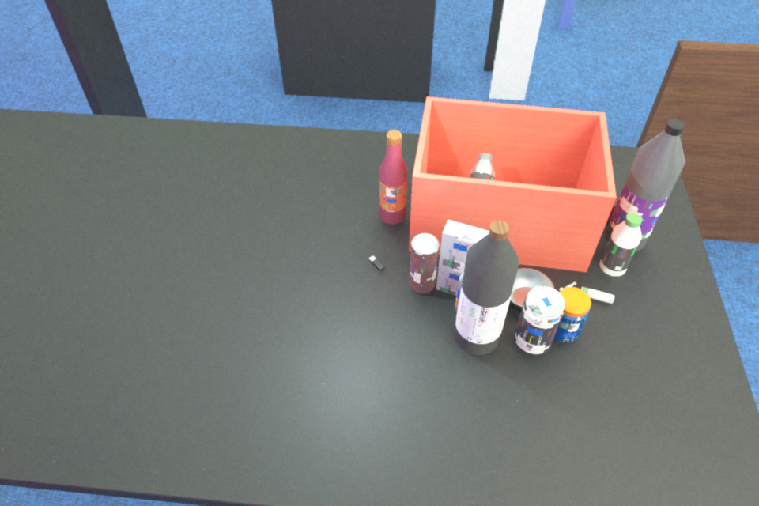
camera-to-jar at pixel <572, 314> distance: 1.13 m
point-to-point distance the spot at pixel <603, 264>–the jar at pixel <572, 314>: 0.23 m
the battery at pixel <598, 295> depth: 1.25 m
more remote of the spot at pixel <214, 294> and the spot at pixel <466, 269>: The spot at pixel <214, 294>
